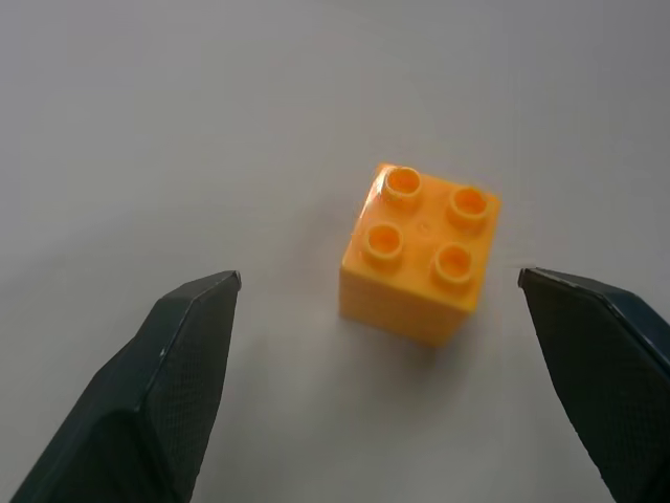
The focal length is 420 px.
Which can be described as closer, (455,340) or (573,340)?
(573,340)

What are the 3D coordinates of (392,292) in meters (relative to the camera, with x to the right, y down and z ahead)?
(0.013, 0.009, 0.093)

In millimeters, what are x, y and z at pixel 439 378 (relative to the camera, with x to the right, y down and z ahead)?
(27, 32, 106)

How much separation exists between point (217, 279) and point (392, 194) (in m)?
0.044

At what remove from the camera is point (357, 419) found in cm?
10.3

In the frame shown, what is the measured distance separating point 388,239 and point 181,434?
57 millimetres

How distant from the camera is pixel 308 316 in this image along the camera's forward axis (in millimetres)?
116

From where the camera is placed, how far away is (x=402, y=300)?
0.094 meters

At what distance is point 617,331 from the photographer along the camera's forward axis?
0.067m

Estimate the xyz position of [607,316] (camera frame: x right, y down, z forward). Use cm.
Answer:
(4.6, 1.1, 6.9)

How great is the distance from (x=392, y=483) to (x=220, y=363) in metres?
0.049

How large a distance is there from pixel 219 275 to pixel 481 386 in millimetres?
69

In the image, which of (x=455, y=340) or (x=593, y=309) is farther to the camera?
(x=455, y=340)

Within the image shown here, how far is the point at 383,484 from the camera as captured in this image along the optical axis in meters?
0.094

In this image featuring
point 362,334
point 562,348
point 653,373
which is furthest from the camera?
point 362,334

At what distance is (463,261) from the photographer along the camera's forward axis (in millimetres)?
91

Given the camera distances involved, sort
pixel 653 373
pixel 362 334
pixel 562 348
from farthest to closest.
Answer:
pixel 362 334
pixel 562 348
pixel 653 373

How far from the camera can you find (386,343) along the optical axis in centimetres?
11.4

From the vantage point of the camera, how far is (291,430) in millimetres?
101

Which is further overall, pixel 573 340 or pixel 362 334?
pixel 362 334

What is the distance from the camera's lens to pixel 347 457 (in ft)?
0.321

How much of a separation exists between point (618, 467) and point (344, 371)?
0.200 feet
